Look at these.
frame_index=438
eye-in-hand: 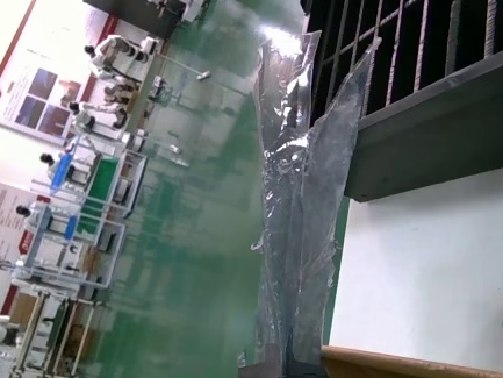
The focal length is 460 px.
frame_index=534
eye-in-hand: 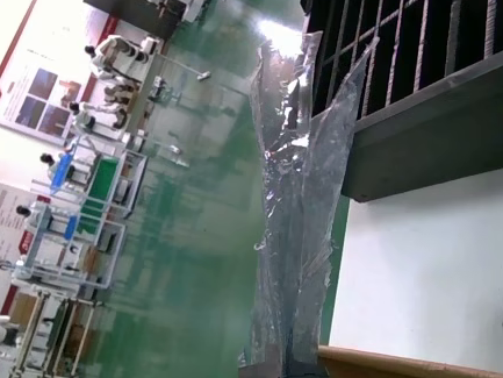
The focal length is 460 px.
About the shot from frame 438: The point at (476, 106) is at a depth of 1.2 feet.
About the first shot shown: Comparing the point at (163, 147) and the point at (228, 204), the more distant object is the point at (163, 147).
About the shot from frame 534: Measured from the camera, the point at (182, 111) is 19.3 feet away.
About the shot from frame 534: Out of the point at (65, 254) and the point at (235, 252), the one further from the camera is the point at (65, 254).
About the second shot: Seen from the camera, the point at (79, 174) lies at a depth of 20.7 feet.
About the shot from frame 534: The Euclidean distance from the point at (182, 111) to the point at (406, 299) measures 18.3 feet.
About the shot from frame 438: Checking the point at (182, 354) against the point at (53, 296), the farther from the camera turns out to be the point at (53, 296).
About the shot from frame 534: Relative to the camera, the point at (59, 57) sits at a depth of 23.6 feet.
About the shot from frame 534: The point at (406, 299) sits 1.7 feet from the camera.
